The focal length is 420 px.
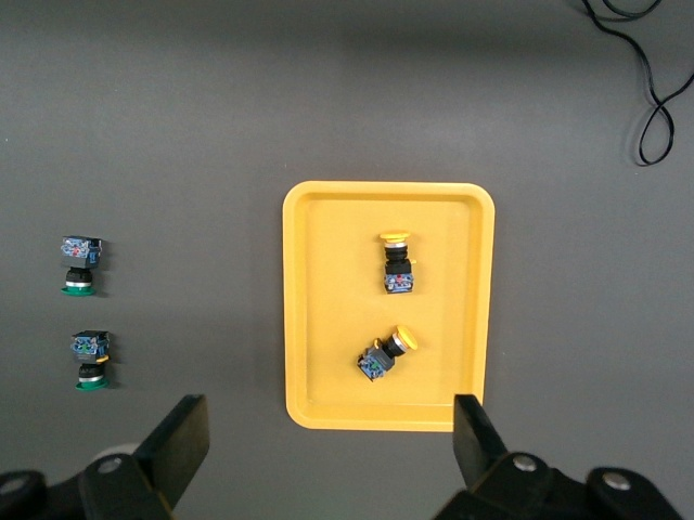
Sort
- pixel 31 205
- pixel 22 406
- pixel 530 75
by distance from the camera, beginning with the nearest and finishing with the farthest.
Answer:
1. pixel 530 75
2. pixel 31 205
3. pixel 22 406

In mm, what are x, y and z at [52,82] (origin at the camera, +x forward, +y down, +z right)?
(541, -233, -387)

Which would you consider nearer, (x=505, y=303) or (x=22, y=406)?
(x=505, y=303)

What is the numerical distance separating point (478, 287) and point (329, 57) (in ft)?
1.140

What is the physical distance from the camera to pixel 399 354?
0.548 m

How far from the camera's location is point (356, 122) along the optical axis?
0.536m

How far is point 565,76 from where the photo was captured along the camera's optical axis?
519 mm

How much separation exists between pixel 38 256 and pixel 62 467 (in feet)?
1.055

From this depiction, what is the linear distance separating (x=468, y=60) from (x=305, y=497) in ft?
2.127

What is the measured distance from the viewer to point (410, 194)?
0.526 m

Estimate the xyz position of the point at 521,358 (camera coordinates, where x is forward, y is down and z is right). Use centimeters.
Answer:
(57.6, 13.3, 23.5)

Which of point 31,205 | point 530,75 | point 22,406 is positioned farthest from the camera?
point 22,406

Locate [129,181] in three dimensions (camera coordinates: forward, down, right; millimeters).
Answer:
(557, -107, -295)

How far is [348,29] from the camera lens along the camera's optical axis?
0.519 meters

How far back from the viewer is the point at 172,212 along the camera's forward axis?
56.2 cm

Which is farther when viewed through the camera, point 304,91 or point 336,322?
point 336,322

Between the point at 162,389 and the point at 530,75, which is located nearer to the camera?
the point at 530,75

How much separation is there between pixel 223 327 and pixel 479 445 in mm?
516

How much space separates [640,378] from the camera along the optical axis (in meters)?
0.574

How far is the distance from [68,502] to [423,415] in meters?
0.527

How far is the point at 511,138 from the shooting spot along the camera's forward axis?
532mm

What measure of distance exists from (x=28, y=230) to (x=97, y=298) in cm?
13.0

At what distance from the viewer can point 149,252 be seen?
0.571 meters
